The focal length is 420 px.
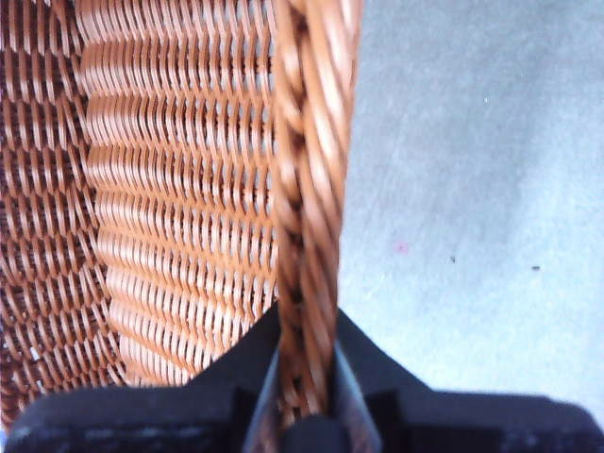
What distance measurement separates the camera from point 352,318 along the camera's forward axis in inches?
13.31

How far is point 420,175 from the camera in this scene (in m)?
0.312

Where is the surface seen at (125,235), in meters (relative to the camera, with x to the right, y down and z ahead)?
(-0.099, 0.006, 0.231)

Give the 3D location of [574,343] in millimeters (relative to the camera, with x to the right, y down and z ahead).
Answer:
(183, 82, 295)

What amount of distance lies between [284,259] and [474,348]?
264 mm

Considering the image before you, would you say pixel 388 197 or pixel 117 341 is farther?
pixel 388 197

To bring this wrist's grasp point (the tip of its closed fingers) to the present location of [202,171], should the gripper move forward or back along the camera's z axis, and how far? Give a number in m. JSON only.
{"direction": "forward", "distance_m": 0.059}

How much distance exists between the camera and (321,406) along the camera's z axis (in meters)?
0.100

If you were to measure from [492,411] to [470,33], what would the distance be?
296mm

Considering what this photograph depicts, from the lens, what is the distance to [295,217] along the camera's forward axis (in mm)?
96

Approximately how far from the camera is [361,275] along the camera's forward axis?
33.2 cm

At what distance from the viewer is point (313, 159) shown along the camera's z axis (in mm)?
90

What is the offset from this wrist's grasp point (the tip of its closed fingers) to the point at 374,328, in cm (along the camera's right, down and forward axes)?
(5.1, 5.6, 20.1)

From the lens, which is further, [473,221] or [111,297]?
[473,221]

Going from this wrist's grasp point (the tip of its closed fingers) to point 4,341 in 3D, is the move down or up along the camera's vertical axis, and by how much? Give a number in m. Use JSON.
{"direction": "down", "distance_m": 0.036}

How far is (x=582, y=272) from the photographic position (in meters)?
0.289

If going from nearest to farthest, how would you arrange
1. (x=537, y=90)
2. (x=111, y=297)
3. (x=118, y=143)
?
(x=118, y=143) → (x=111, y=297) → (x=537, y=90)

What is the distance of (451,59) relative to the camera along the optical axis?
298 mm

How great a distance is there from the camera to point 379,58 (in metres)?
0.311

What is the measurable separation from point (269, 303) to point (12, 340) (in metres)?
0.154

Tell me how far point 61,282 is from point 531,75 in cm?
32.1

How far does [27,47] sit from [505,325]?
0.340 meters

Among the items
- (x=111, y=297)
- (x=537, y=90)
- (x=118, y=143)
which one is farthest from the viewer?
(x=537, y=90)

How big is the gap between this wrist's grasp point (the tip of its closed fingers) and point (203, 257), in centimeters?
8.3

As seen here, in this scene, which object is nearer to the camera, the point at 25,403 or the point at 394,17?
the point at 25,403

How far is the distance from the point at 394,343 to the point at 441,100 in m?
0.184

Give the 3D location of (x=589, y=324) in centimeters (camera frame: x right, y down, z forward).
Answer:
(19.1, 6.8, 29.1)
